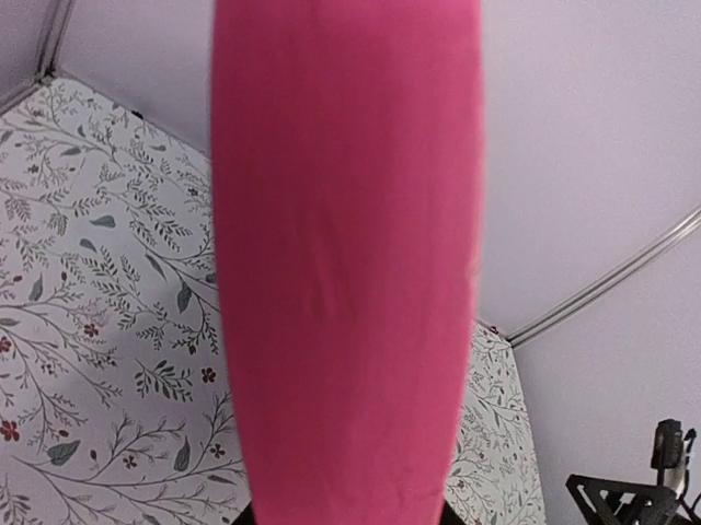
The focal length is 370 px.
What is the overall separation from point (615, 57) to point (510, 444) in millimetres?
719

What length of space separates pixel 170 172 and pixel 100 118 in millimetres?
140

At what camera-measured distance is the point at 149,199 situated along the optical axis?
1.387ft

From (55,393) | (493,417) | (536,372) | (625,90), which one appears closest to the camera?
(55,393)

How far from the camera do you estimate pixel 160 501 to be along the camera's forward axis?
0.245 m

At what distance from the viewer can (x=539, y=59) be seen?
44.0cm

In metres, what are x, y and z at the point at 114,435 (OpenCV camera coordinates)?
(-0.201, 0.154, 0.254)

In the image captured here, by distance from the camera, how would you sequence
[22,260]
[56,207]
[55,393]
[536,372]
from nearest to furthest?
[55,393] < [22,260] < [56,207] < [536,372]

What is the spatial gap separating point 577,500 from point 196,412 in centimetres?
41.7

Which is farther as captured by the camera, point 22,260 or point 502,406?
point 502,406

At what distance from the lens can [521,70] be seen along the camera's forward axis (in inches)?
17.92

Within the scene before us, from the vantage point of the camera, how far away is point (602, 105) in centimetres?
47.5

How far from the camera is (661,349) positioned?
579 mm

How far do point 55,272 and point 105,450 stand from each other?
178mm

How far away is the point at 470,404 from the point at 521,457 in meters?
0.194

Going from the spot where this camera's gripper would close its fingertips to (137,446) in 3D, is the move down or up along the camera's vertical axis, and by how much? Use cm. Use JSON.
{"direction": "down", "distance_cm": 11.4}

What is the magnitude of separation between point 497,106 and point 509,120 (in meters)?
0.033

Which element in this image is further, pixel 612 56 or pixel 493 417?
pixel 493 417

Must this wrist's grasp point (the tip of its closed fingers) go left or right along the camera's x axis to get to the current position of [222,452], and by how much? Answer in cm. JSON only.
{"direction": "left", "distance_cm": 12.0}

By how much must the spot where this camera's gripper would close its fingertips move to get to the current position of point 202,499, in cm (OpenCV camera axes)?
(-13.1, 16.7, 17.7)

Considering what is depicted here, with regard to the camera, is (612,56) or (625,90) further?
(625,90)

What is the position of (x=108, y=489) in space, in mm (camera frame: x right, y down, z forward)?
(-197, 192, 223)

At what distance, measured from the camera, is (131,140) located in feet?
1.483

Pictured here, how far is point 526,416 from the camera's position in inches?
28.84

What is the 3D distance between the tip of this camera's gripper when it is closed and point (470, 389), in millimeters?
630

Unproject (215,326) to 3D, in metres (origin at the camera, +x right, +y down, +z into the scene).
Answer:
(-0.146, 0.077, 0.392)

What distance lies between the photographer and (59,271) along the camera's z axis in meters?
0.296
